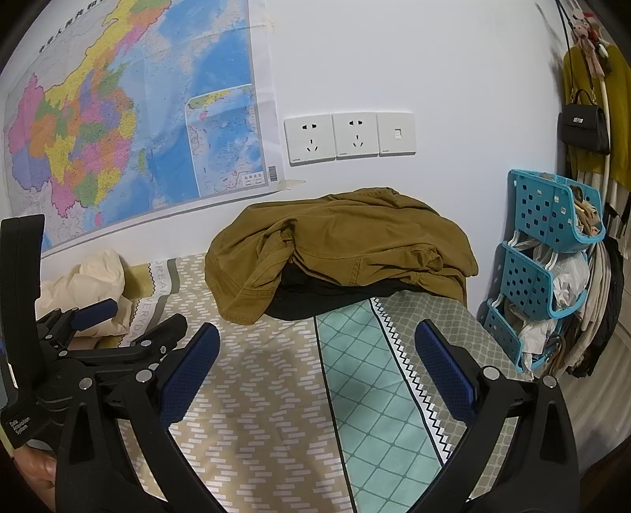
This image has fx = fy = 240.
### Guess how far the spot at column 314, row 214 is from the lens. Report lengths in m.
0.371 meters

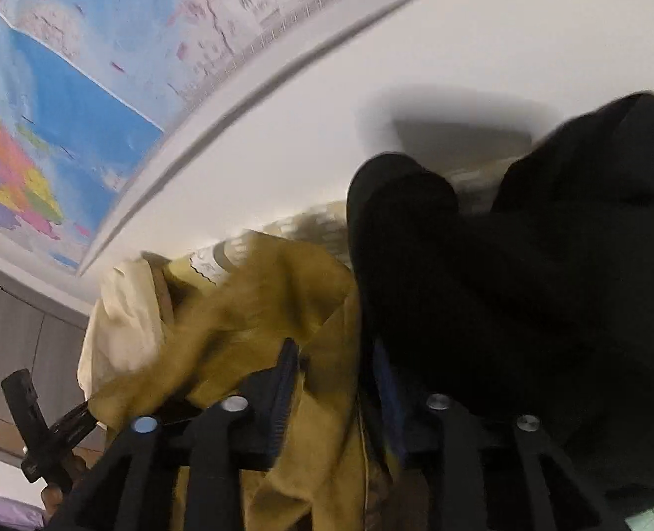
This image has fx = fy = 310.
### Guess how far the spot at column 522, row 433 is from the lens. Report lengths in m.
0.056 meters

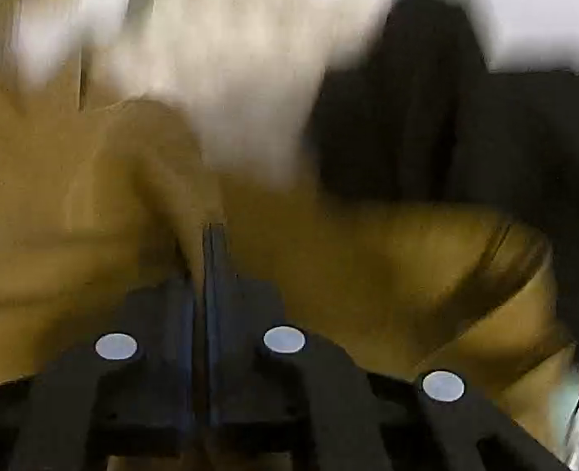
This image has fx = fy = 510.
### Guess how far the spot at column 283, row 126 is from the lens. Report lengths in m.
0.308 meters

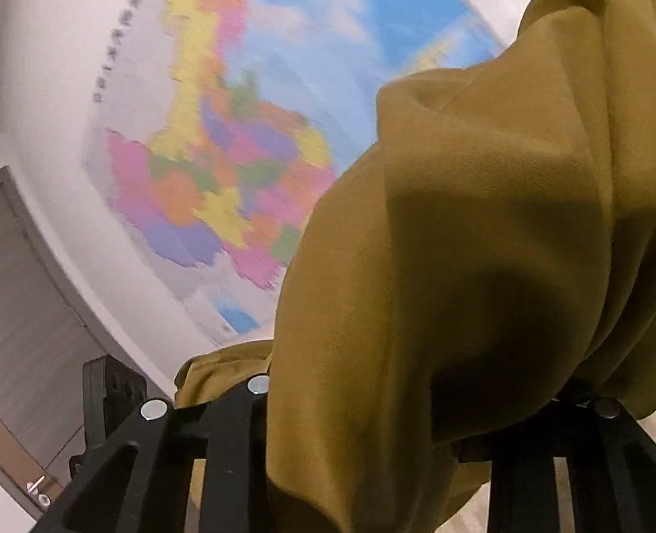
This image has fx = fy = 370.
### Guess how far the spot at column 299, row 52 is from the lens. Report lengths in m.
0.381 meters

